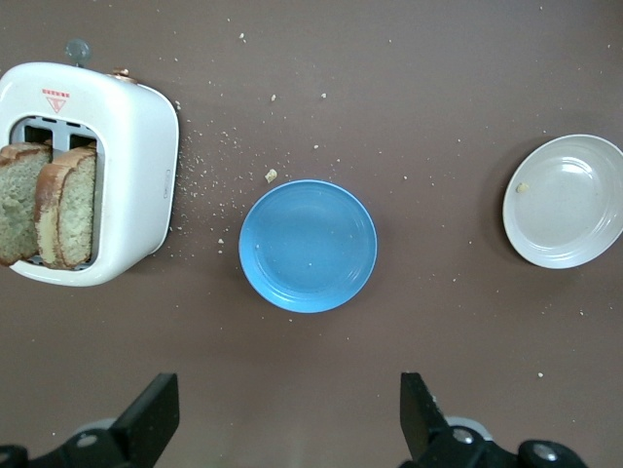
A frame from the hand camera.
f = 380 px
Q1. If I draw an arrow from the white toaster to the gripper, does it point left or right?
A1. right

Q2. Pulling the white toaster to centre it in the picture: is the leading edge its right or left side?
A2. right

